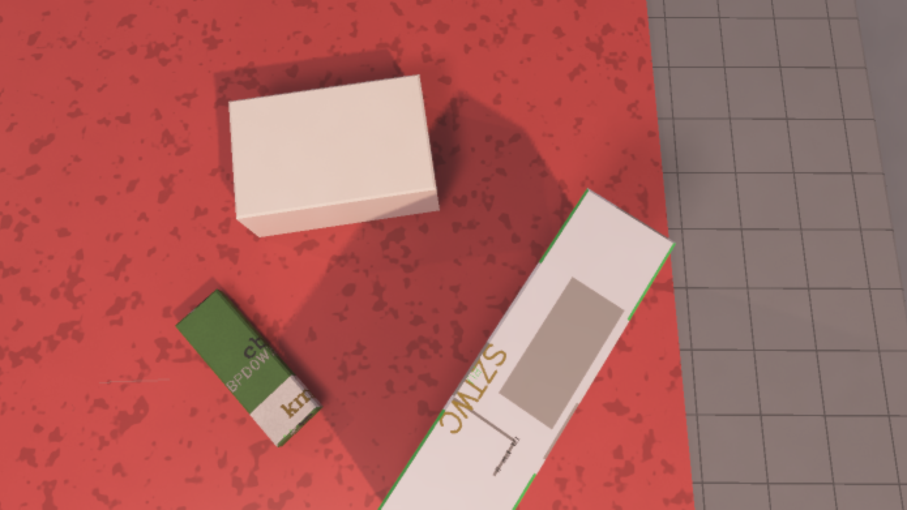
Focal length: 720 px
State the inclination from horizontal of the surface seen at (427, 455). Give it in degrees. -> 0
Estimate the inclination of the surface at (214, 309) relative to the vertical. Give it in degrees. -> 90
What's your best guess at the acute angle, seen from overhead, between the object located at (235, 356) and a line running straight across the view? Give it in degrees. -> 46
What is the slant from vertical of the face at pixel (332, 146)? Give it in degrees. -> 90
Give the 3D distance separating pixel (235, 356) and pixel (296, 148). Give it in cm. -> 7
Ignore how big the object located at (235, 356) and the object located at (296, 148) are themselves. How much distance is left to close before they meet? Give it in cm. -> 2
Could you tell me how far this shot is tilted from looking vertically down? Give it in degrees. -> 12
